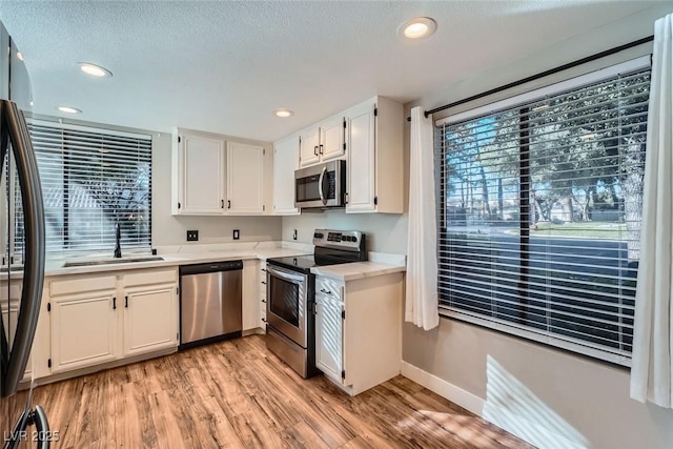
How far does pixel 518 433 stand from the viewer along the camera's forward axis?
6.02 feet

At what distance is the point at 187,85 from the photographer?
7.19ft

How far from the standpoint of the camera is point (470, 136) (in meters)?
2.15

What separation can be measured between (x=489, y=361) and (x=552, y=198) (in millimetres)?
1098

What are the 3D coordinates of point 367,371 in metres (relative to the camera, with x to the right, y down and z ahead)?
(0.24, 1.14, 2.37)

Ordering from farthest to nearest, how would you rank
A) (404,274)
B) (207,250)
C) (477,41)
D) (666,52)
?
(207,250)
(404,274)
(477,41)
(666,52)

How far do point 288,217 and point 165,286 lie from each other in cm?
170

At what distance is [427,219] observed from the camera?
7.36 ft

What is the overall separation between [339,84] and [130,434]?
262 centimetres

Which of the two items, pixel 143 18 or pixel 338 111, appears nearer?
pixel 143 18

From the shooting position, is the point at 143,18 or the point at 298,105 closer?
the point at 143,18

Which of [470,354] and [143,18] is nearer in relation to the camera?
[143,18]

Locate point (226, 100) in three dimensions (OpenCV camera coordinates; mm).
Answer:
(-884, -998, 2467)

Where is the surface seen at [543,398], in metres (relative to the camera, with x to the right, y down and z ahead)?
(1.18, 0.99, 1.76)

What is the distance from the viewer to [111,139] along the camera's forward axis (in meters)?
3.18

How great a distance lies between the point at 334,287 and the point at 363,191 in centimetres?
80

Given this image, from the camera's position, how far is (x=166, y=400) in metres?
2.22

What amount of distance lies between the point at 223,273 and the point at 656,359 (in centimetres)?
316

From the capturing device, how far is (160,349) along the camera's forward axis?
288 cm

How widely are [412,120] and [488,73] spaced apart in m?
0.56

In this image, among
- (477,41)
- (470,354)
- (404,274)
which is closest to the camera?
(477,41)

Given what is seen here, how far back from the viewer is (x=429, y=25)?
5.02 feet

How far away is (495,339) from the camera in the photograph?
1979mm
